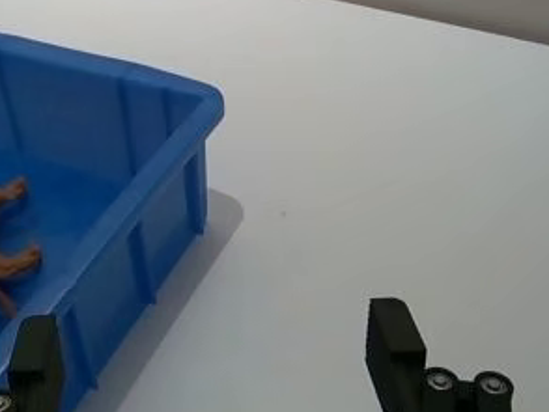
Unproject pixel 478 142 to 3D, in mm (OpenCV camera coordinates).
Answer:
(111, -36, 416)

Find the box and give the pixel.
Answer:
(161, 142)

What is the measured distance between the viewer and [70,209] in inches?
14.32

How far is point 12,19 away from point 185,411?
0.346 metres

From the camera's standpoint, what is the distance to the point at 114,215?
0.868 feet

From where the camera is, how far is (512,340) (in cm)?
32.2

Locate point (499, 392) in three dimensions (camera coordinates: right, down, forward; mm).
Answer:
(42, 35, 149)

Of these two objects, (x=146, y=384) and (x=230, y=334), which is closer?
(x=146, y=384)

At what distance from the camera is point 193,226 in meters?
0.349

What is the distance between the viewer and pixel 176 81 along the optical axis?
32.8cm

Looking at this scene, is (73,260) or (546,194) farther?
(546,194)

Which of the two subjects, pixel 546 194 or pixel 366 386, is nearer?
pixel 366 386

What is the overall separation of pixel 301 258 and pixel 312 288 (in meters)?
0.018

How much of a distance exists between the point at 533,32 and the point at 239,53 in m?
0.194

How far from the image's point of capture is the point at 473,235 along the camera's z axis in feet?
1.195

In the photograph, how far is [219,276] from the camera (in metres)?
0.341

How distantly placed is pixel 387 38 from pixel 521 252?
0.637 ft

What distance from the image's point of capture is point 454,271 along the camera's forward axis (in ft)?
1.143
